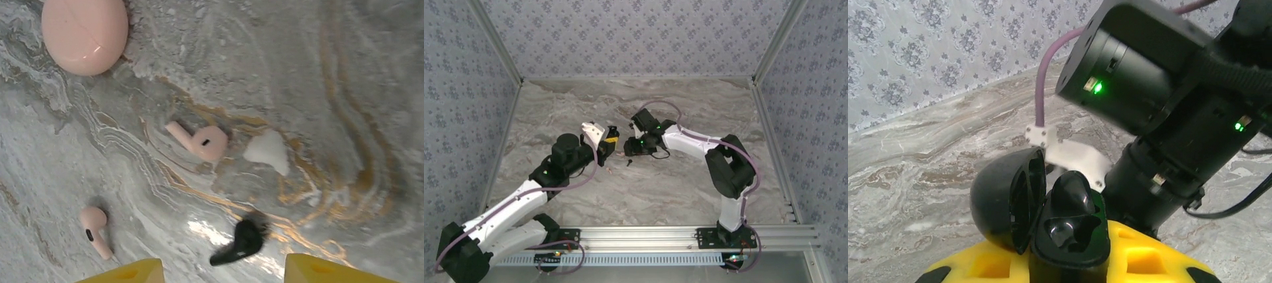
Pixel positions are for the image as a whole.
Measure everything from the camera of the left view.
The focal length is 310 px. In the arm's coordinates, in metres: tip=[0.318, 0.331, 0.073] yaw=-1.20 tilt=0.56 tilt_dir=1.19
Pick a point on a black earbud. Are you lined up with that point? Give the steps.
Black earbud: pixel (239, 242)
Where the gripper would land: (273, 220)
Error right in the picture ≈ -0.014 m
Error up in the picture ≈ -0.008 m
Picture right, in the arm's axes = (cos(yaw), sin(yaw)) = (cos(-1.20), sin(-1.20)) = (0.362, -0.932)
Picture up, in the arm's axes = (-sin(yaw), cos(yaw)) = (0.932, 0.362)
Move = error right * picture right + error up * picture up = -0.014 * (0.362, -0.932) + (-0.008) * (0.932, 0.362) = (-0.013, 0.010) m
Goal = tip + move = (0.318, 0.331) + (-0.013, 0.010) = (0.305, 0.341) m
Distance to move = sqrt((-0.013)^2 + 0.010^2) = 0.016 m
Lined up (within 0.02 m)? 0.016 < 0.02, so yes
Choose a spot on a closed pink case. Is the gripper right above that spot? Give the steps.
Closed pink case: pixel (85, 23)
Where the gripper would land: (273, 220)
Error right in the picture ≈ -0.084 m
Error up in the picture ≈ 0.095 m
Picture right, in the arm's axes = (cos(yaw), sin(yaw)) = (cos(-1.20), sin(-1.20)) = (0.362, -0.932)
Picture up, in the arm's axes = (-sin(yaw), cos(yaw)) = (0.932, 0.362)
Move = error right * picture right + error up * picture up = -0.084 * (0.362, -0.932) + 0.095 * (0.932, 0.362) = (0.058, 0.113) m
Goal = tip + move = (0.318, 0.331) + (0.058, 0.113) = (0.376, 0.444) m
Distance to move = sqrt(0.058^2 + 0.113^2) = 0.127 m
Lined up (within 0.02 m)? 0.127 >= 0.02, so no
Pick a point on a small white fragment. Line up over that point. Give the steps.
Small white fragment: pixel (268, 152)
Where the gripper would land: (273, 220)
Error right in the picture ≈ -0.003 m
Error up in the picture ≈ 0.032 m
Picture right, in the arm's axes = (cos(yaw), sin(yaw)) = (cos(-1.20), sin(-1.20)) = (0.362, -0.932)
Picture up, in the arm's axes = (-sin(yaw), cos(yaw)) = (0.932, 0.362)
Move = error right * picture right + error up * picture up = -0.003 * (0.362, -0.932) + 0.032 * (0.932, 0.362) = (0.029, 0.014) m
Goal = tip + move = (0.318, 0.331) + (0.029, 0.014) = (0.347, 0.345) m
Distance to move = sqrt(0.029^2 + 0.014^2) = 0.032 m
Lined up already (within 0.02 m)? 0.032 >= 0.02, so no
